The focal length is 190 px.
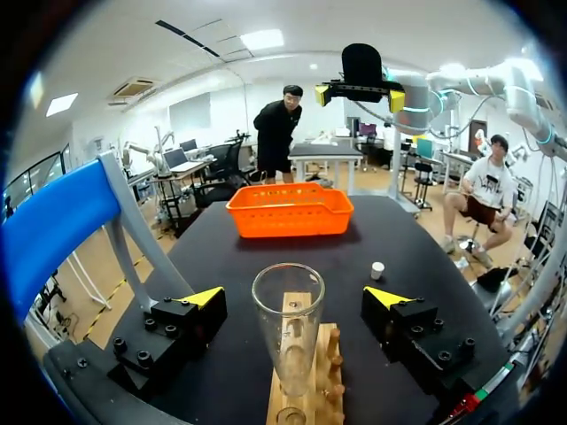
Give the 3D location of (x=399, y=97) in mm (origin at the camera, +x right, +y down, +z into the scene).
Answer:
(131, -151, 166)

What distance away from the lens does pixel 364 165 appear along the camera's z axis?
4303 millimetres

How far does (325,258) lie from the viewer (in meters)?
0.373

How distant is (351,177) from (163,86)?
4.340 m

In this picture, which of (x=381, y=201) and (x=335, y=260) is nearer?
(x=335, y=260)

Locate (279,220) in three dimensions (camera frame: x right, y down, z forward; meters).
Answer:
(-0.029, -0.001, 0.424)

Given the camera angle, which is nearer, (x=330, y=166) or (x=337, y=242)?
(x=337, y=242)

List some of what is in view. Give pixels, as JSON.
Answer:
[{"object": "glass test tube", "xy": [289, 341]}]

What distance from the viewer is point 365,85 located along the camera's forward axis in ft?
0.764

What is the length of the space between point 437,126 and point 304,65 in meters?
4.392

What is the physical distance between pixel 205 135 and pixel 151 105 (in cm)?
204.0

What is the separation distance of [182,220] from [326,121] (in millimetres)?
4269

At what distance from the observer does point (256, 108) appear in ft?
14.327

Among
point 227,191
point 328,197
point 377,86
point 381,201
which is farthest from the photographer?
point 227,191

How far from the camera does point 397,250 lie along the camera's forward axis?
1.225 ft

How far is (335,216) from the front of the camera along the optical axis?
0.413m

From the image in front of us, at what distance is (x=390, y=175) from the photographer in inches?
146.21

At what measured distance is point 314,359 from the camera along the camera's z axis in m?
0.179
